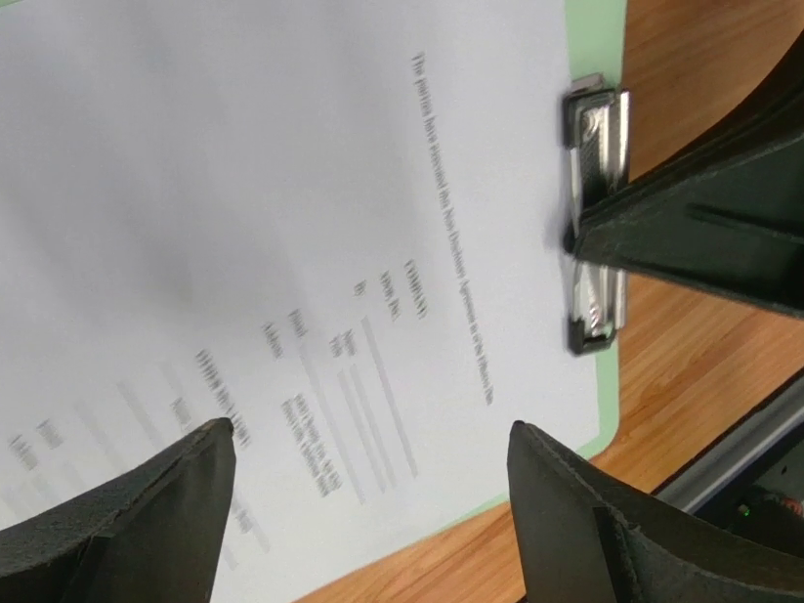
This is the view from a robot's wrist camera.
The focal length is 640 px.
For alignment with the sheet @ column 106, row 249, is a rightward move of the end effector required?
no
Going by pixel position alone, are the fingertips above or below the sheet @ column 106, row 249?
below
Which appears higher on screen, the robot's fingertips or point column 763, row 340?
point column 763, row 340
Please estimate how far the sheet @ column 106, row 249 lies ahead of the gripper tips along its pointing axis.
about 0.058 meters
